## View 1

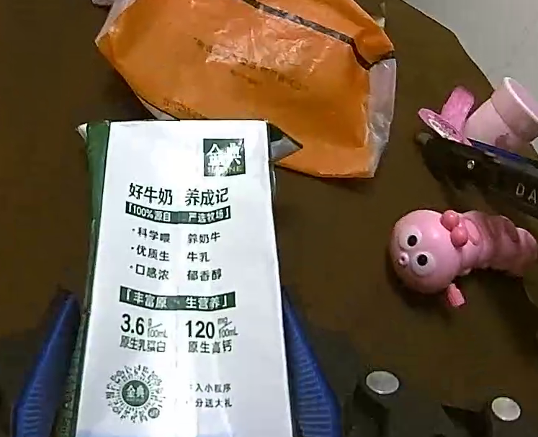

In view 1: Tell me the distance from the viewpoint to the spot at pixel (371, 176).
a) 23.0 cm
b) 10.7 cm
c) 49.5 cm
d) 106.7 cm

a) 23.0 cm

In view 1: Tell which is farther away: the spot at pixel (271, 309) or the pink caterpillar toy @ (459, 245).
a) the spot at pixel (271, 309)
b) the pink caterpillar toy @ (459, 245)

b) the pink caterpillar toy @ (459, 245)

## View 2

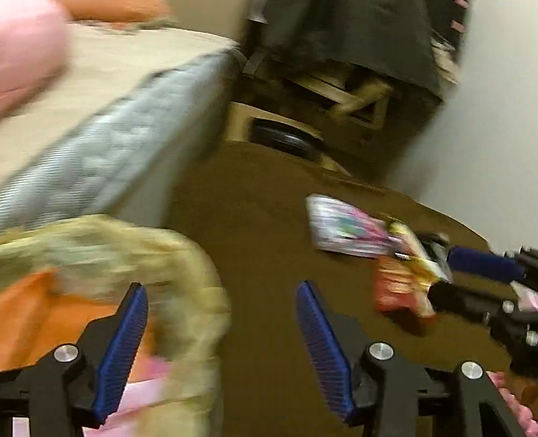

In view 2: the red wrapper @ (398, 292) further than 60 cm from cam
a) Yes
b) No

b) No

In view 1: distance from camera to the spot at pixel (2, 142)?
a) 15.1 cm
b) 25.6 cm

a) 15.1 cm

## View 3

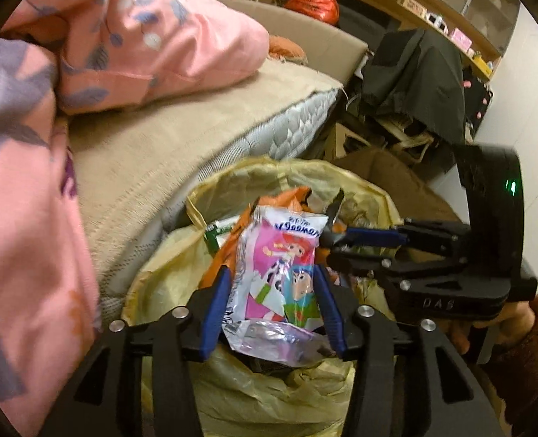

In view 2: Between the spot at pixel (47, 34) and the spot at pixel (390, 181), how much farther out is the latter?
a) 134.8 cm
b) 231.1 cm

a) 134.8 cm

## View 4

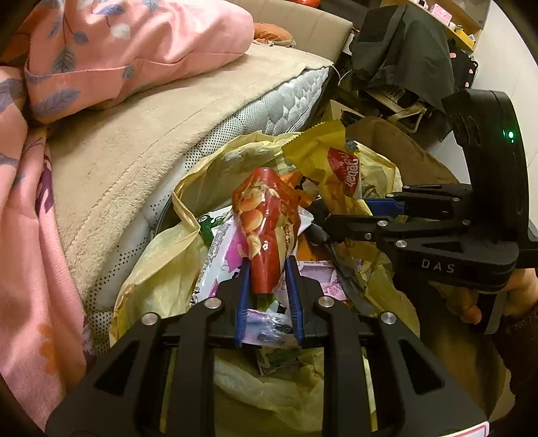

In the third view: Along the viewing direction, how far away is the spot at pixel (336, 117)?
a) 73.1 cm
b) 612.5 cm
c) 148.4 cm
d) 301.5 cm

c) 148.4 cm

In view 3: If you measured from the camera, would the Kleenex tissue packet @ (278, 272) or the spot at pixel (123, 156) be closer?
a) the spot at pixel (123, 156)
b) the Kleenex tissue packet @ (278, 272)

b) the Kleenex tissue packet @ (278, 272)

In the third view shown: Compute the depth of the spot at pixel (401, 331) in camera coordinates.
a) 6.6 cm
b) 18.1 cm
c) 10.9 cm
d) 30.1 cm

a) 6.6 cm

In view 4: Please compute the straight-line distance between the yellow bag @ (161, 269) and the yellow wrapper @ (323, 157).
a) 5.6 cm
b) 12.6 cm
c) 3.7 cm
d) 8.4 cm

b) 12.6 cm

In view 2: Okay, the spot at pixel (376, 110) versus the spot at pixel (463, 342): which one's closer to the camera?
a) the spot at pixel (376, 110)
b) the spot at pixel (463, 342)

b) the spot at pixel (463, 342)

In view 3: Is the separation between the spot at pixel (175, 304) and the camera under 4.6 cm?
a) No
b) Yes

a) No

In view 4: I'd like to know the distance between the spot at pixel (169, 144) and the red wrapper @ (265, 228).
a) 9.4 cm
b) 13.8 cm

a) 9.4 cm

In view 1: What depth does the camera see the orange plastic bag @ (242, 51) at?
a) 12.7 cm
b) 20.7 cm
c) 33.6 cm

b) 20.7 cm

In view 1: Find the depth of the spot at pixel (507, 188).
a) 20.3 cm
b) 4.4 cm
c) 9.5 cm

a) 20.3 cm

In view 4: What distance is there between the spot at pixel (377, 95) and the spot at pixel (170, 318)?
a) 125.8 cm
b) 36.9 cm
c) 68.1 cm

a) 125.8 cm

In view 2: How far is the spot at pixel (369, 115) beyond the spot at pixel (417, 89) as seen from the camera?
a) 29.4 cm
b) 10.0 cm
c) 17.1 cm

c) 17.1 cm

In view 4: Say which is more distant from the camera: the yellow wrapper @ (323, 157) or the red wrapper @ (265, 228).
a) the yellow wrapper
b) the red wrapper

a) the yellow wrapper

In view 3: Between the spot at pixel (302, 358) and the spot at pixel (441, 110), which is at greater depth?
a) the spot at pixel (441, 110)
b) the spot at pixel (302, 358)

a) the spot at pixel (441, 110)

